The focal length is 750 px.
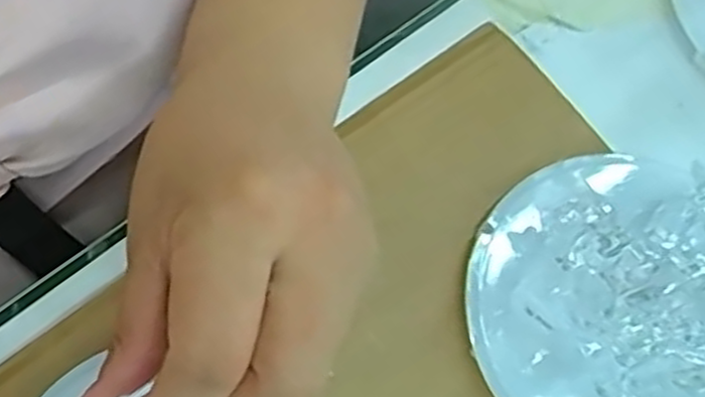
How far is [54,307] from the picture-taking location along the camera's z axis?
0.925ft

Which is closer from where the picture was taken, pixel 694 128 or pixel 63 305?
pixel 63 305

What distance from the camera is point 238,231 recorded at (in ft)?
0.572

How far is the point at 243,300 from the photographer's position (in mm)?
172

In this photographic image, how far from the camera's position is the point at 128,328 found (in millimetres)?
203

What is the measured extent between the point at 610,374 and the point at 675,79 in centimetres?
14.2

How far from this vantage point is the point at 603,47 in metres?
0.359

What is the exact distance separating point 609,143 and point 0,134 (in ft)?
0.816

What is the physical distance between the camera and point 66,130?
239mm

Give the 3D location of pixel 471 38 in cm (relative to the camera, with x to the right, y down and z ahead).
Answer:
(5.2, -7.2, 35.5)

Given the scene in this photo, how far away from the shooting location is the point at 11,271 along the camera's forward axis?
33.4 cm

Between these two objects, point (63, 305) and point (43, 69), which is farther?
point (63, 305)

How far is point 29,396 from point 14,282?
8.5cm

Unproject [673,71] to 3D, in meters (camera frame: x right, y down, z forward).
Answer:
(0.140, -0.056, 0.362)

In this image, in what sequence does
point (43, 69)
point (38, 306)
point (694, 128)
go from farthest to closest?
point (694, 128) → point (38, 306) → point (43, 69)

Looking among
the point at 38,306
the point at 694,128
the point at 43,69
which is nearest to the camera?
the point at 43,69

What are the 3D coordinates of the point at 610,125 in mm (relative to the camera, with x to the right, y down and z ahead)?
(109, -31, 345)

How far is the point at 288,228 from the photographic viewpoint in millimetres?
178

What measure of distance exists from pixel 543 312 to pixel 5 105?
20.8cm

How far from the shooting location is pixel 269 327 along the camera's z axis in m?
0.174

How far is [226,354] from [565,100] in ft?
0.743

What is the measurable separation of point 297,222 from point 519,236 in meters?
0.171
